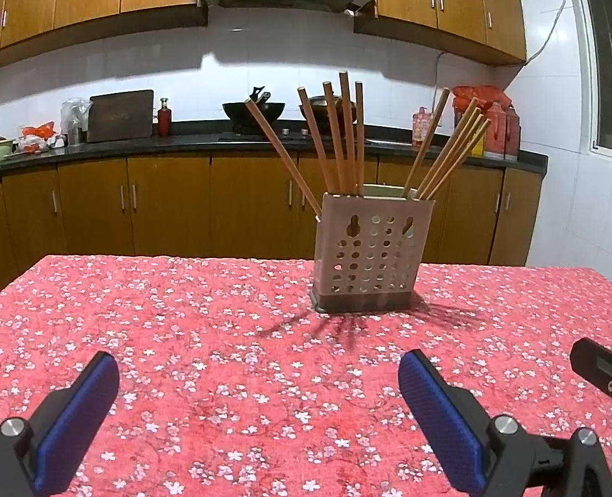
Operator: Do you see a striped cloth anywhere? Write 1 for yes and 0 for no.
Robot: 0
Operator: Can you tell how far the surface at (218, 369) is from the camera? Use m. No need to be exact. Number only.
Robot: 0.29
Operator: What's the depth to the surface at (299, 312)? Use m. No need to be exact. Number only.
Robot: 0.40
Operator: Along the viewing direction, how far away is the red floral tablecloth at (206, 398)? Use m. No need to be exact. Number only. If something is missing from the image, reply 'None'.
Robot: 0.25
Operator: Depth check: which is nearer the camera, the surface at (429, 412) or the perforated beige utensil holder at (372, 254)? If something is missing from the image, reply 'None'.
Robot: surface at (429, 412)
